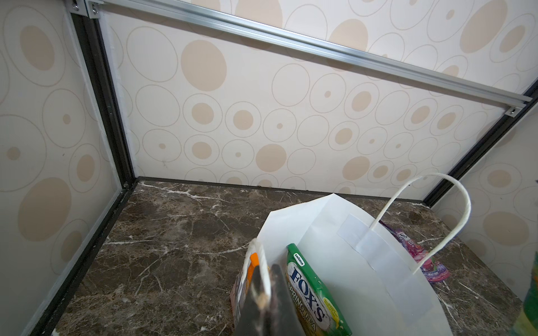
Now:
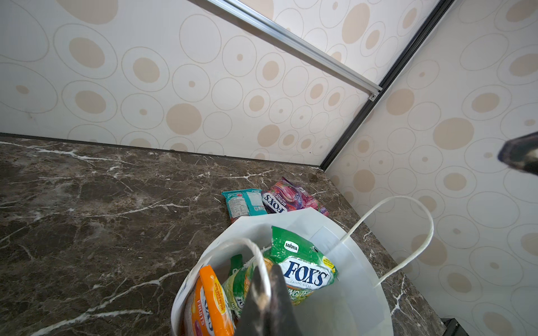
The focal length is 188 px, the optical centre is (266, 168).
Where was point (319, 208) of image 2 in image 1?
[435, 265]
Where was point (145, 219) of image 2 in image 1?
[239, 261]
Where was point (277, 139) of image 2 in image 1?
[366, 171]
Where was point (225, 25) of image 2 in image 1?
[314, 67]
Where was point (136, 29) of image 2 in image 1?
[237, 88]
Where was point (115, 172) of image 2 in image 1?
[216, 210]
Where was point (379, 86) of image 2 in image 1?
[525, 95]
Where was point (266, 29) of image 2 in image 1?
[357, 61]
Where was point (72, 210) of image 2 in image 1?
[186, 246]
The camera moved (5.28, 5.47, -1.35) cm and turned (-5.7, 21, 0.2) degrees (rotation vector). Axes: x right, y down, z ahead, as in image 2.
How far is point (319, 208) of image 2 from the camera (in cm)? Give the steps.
In image 1: (435, 265)
Lens distortion: small, but non-square pixels can throw off triangulation
Depth by eye ≈ 68.4 cm
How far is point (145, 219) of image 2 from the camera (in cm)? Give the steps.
In image 1: (239, 261)
Lens distortion: small, but non-square pixels can throw off triangulation
Depth by eye ≈ 42.4 cm
